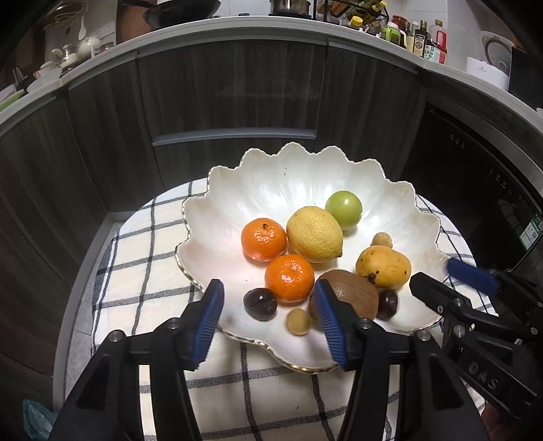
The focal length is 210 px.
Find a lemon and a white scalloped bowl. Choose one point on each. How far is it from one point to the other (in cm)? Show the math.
Lemon: at (314, 233), depth ≈ 19.5 cm
White scalloped bowl: at (288, 163), depth ≈ 29.5 cm
Offset in the image plane ≈ 10.3 cm
Depth offset = 29.5 - 19.5 = 10.0 cm
Total distance = √(offset in the image plane² + depth offset²) = √(10.3² + 10.0²) = 14.4 cm
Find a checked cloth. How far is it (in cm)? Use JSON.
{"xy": [152, 237], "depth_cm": 25.3}
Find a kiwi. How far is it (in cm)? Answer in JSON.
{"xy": [353, 295], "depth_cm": 15.1}
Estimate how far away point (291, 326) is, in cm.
16.3
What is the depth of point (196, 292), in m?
0.206
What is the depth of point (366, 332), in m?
0.068
